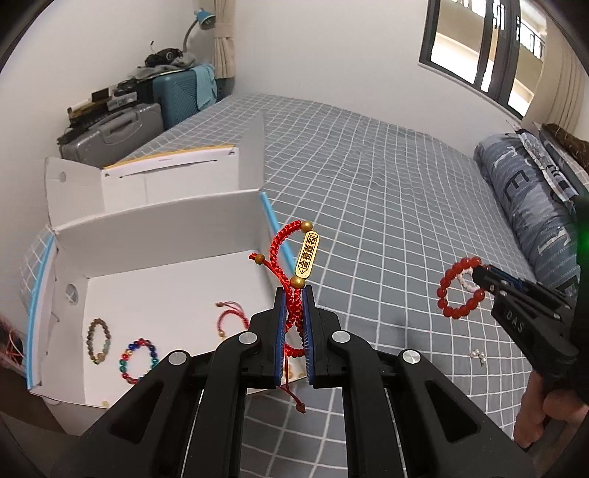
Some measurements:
I want to know how far the spot at (117, 265) is from the camera. A rough figure will do. Answer: 0.28 m.
The spot at (443, 202) or the spot at (302, 383), which one's closer? Answer: The spot at (302, 383).
Which is nearest the camera out of the white box at (155, 228) and the spot at (334, 189)? Answer: The white box at (155, 228).
Estimate the distance from the camera to the grid-patterned bed at (387, 177). A rough figure will do. Answer: 0.66 m.
